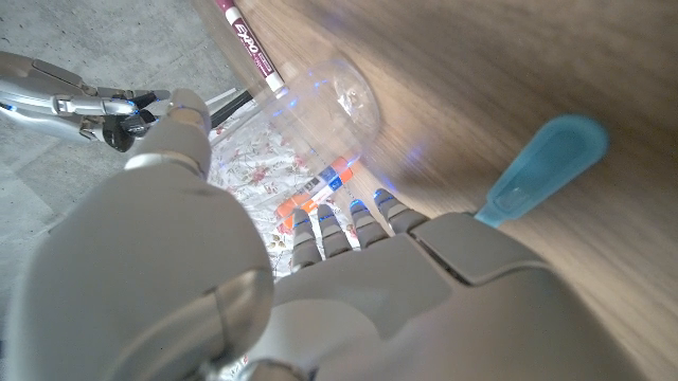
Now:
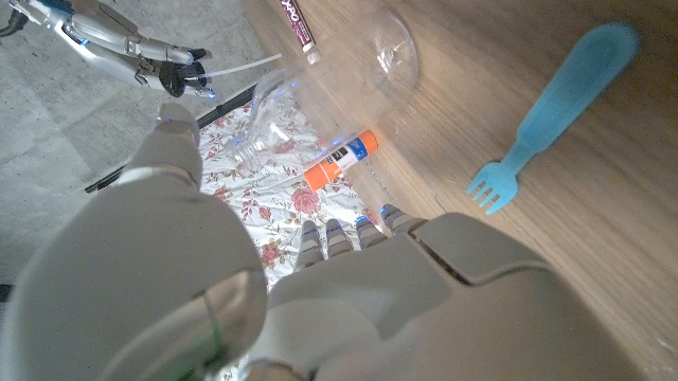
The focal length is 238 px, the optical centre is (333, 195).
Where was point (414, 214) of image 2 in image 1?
hidden
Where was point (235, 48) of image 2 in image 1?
[202, 69]
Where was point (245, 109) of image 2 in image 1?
[218, 131]
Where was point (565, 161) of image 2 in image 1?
[540, 231]
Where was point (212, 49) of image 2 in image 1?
[177, 73]
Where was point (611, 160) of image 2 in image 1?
[589, 242]
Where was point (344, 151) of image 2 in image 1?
[317, 181]
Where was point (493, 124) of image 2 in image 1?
[461, 181]
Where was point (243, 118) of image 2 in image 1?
[216, 140]
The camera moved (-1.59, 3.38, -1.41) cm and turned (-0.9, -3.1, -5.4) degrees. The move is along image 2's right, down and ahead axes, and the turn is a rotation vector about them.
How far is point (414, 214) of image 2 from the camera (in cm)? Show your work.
In image 1: hidden, so can't triangulate
Depth by eye ~ 32.6 cm
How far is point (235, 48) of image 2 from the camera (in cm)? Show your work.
In image 1: (202, 69)
Lens distortion: small, but non-square pixels can throw off triangulation
Depth by eye ~ 87.9 cm
